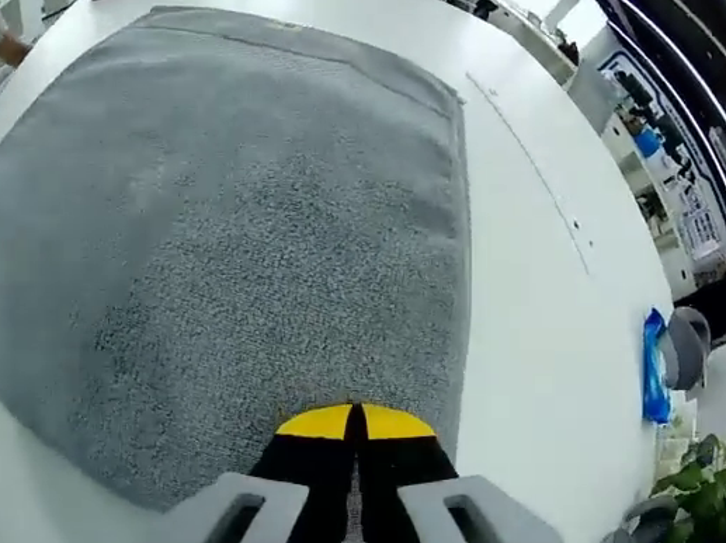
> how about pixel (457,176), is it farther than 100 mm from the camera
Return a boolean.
True
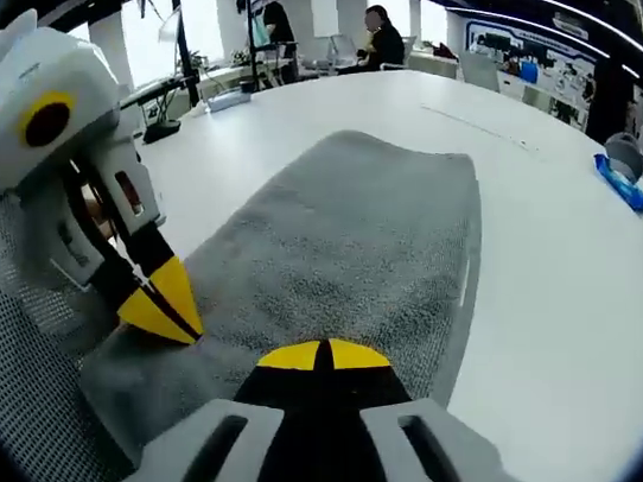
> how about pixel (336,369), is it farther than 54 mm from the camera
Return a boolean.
True
